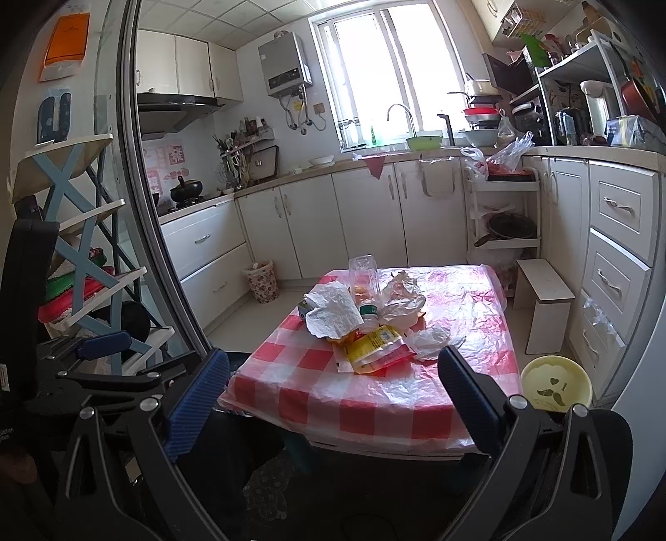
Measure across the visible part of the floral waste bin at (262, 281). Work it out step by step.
Actual span ~ 18.8 cm
Edges: (249, 285), (276, 279)
Span in pixels = sqrt((276 - 249)**2 + (285 - 279)**2) = 28 px
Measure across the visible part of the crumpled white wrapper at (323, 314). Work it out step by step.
Actual span ~ 9.9 cm
Edges: (306, 323), (353, 300)
Span in pixels = sqrt((353 - 306)**2 + (323 - 300)**2) = 52 px
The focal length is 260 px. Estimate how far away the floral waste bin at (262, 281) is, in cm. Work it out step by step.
Depth = focal length * actual span / span in pixels = 260 * 18.8 / 28 = 174.6 cm
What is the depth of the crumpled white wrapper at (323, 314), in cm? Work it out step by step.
Depth = focal length * actual span / span in pixels = 260 * 9.9 / 52 = 49.5 cm
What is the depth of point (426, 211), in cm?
130.6
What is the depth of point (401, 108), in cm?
156.3
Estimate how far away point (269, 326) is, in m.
1.437
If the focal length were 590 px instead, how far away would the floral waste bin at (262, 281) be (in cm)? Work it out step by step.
Depth = focal length * actual span / span in pixels = 590 * 18.8 / 28 = 396.1 cm
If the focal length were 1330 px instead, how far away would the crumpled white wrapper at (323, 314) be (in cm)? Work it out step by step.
Depth = focal length * actual span / span in pixels = 1330 * 9.9 / 52 = 253.2 cm
